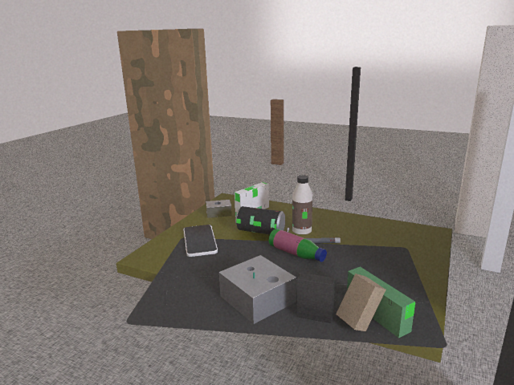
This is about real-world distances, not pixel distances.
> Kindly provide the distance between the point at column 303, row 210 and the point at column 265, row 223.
0.107 metres
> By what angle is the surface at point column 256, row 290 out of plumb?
89 deg
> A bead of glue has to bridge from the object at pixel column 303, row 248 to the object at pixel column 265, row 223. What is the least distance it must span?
0.015 metres
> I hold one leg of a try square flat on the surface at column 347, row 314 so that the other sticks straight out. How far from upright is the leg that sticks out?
61 deg
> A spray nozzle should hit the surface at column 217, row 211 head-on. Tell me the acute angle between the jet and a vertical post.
89 deg
